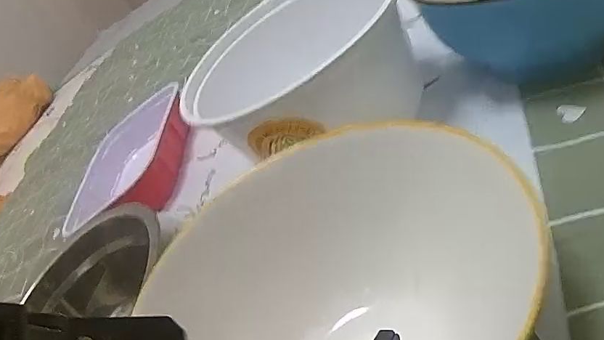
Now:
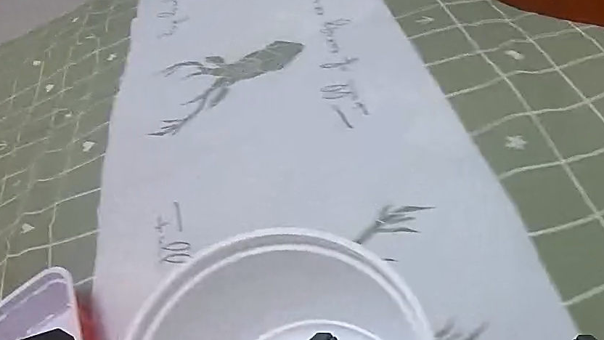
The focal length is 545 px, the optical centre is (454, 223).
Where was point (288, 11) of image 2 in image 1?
out of view
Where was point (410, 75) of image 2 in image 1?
out of view
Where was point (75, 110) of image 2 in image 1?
[230, 19]
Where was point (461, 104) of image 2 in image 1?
out of view
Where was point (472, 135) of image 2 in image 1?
out of view
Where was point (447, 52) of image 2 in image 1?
out of view
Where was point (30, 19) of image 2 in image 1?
out of view
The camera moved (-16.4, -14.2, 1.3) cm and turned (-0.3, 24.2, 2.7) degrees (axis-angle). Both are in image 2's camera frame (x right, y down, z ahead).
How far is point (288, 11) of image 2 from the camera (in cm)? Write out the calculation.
Same point in image 1: out of view, so can't triangulate
Depth: about 50.8 cm
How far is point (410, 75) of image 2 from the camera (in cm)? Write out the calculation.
Same point in image 1: out of view, so can't triangulate
Depth: about 41.7 cm
